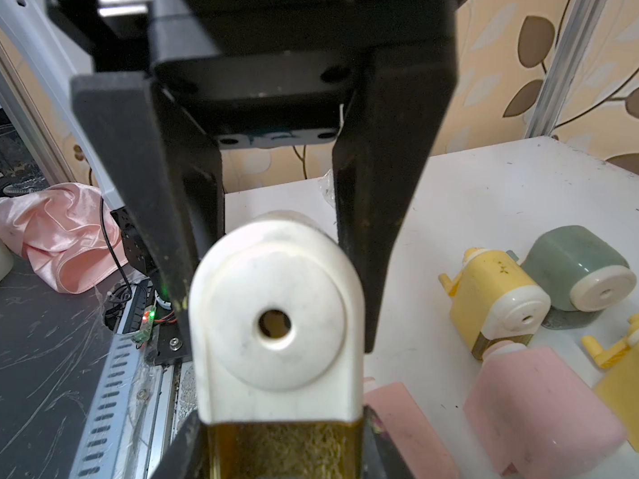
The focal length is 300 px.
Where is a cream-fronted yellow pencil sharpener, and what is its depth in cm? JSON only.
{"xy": [500, 305], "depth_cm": 25.8}
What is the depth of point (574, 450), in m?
0.181
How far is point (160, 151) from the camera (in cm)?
7.5
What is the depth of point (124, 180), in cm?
7.7
